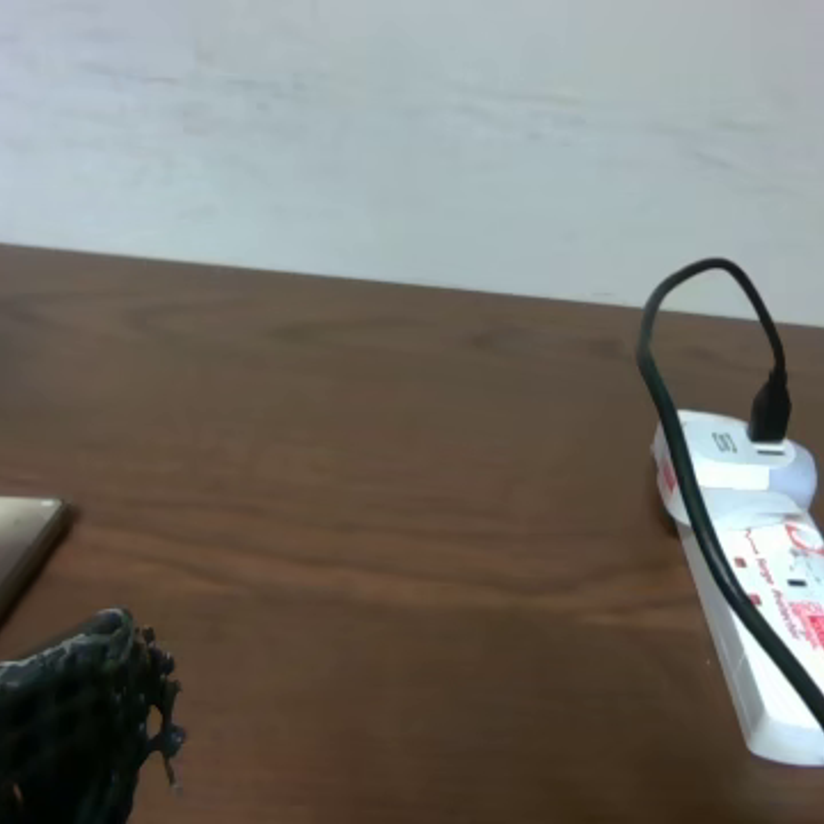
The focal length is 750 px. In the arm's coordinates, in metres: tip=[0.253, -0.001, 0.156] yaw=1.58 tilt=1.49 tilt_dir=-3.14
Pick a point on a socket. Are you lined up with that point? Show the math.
Socket: at (765, 580)
Where the gripper would land if lowered vertically: below the image
Offset right in the image ≈ 0.117 m
Offset up in the image ≈ 0.167 m
Image right, in the arm's axes = (cos(yaw), sin(yaw)) = (cos(1.58), sin(1.58)) = (-0.009, 1.000)
Image up, in the arm's axes = (-sin(yaw), cos(yaw)) = (-1.000, -0.009)
Move = offset right × image right + offset up × image up = 0.117 × (-0.009, 1.000) + 0.167 × (-1.000, -0.009) = (-0.168, 0.115) m
Goal = tip + move = (0.253, -0.001) + (-0.168, 0.115) = (0.085, 0.114) m
Length of the move = √((-0.168)² + 0.115²) = 0.204 m
Lined up (within 0.02 m)? 0.204 ≥ 0.02, so no
